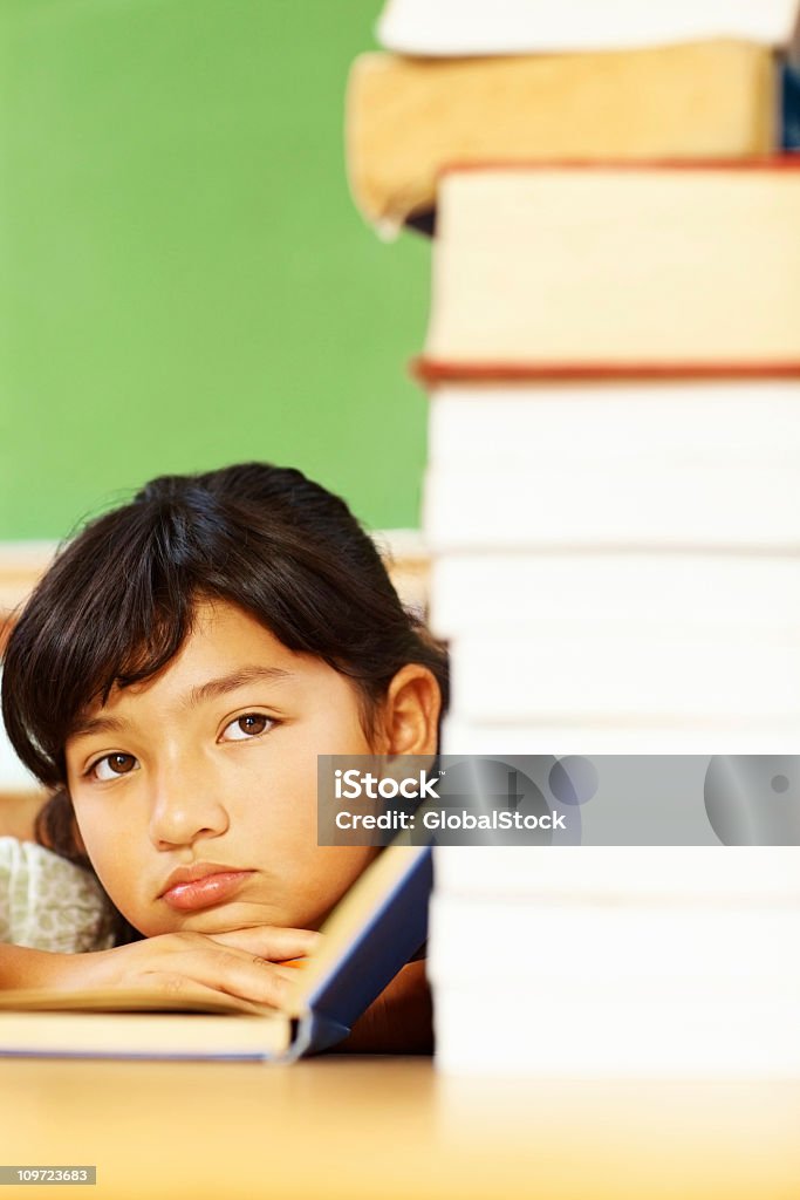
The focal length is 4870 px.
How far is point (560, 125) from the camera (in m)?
1.470
